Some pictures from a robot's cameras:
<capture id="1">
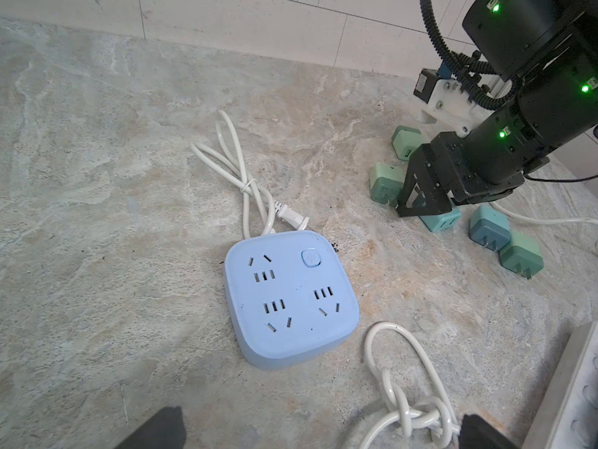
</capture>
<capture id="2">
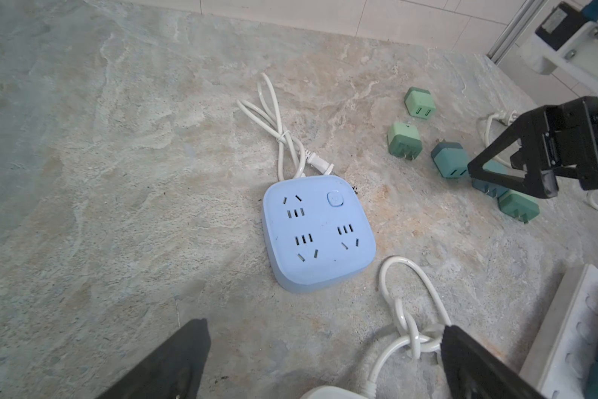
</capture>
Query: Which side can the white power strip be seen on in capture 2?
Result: right
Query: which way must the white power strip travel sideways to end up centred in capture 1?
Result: left
